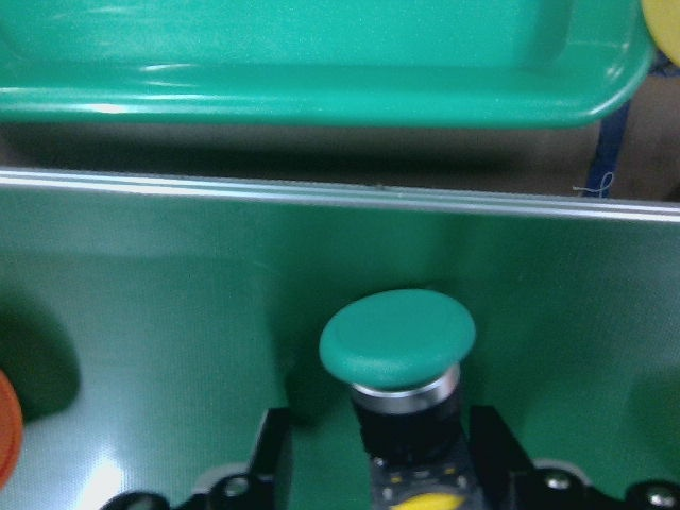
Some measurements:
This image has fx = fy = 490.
Estimate the camera's range to the spot at pixel column 181, row 115. In inches, please.

6.7 in.

Tell me the distance from the viewpoint to the spot at pixel column 650, row 29. In inches, please.

6.3 in.

How far does the spot at pixel column 181, row 115 sit from the spot at pixel column 78, row 132? In inches, please.

2.1 in.

